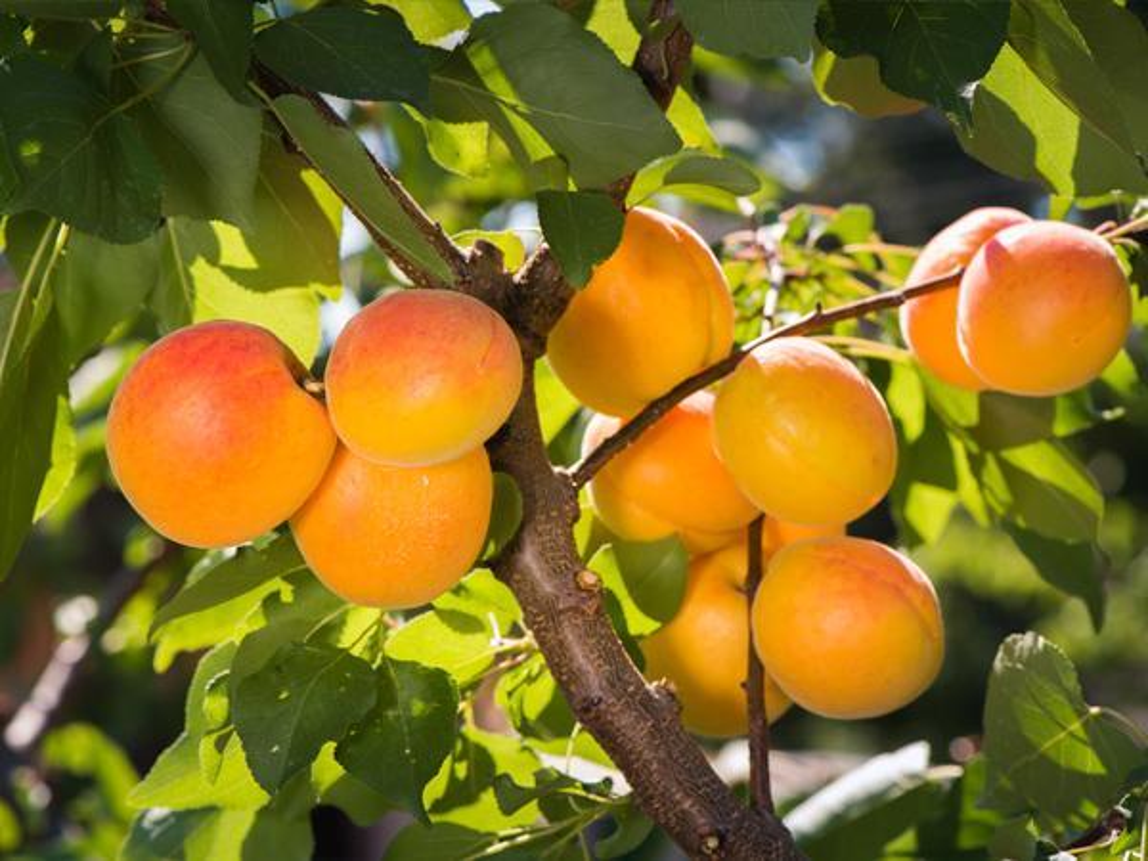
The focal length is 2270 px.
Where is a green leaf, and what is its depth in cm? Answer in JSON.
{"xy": [356, 180], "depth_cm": 49.0}
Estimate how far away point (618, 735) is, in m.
0.54
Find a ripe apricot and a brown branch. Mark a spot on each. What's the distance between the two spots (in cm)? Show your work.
Ripe apricot: at (217, 435), depth ≈ 50.0 cm
Brown branch: at (735, 358), depth ≈ 57.9 cm
Gap in the image plane ≈ 12.1 cm
Depth gap = 57.9 − 50.0 = 7.9 cm
Distance = √(gap in the image plane² + depth gap²) = √(12.1² + 7.9²) = 14.5 cm
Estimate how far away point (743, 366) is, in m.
0.58
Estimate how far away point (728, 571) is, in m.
0.62
